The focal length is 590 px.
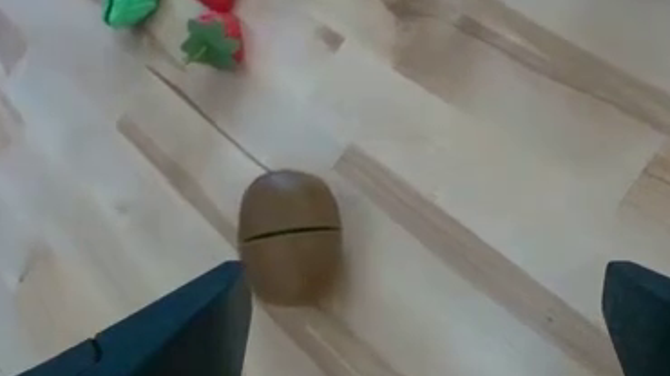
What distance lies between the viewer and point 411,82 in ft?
1.00

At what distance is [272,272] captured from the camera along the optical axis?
0.27 m

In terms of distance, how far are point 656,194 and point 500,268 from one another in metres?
0.07

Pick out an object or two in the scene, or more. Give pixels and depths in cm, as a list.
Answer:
- kiwi (290,234): 26.9 cm

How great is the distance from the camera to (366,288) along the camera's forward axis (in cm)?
29.0

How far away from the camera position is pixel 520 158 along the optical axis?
0.27 meters

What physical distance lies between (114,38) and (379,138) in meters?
0.23

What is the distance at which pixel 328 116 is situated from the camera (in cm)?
32.5

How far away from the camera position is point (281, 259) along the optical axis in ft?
0.88

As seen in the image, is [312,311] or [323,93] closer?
[312,311]

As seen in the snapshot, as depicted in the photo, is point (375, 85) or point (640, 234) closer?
point (640, 234)

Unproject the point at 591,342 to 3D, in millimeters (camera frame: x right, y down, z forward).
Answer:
(107, 65, 236)

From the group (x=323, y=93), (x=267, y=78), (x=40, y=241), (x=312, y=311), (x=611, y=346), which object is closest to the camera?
(x=611, y=346)

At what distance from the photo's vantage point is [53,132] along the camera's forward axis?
1.410ft

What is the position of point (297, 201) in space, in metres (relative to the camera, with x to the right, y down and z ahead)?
(-0.016, 0.006, 0.275)

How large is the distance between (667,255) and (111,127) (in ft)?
1.11

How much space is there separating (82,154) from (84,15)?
11.1 centimetres

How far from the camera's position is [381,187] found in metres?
0.30
